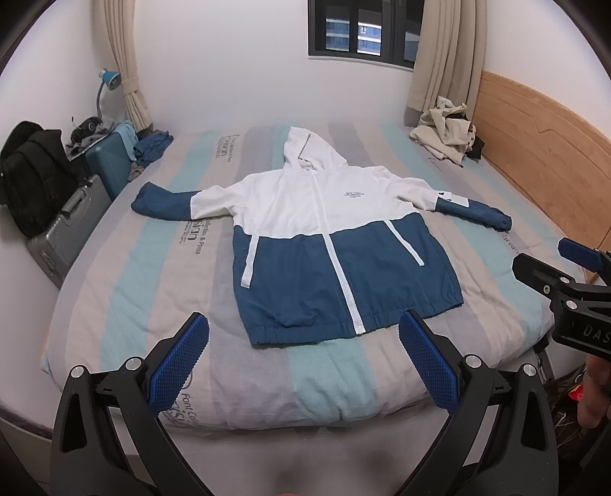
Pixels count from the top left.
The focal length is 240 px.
Operator: From where the camera stands, is the jacket at (328, 236) or the spot at (194, 79) closer?
Robot: Should be the jacket at (328, 236).
Operator: Give me the direct distance from the bed at (160, 274) to the jacket at (328, 236).
Robot: Close to 425 millimetres.
Operator: What's the z-distance of the spot at (105, 289) from the camera?
Robot: It's about 437 millimetres away.
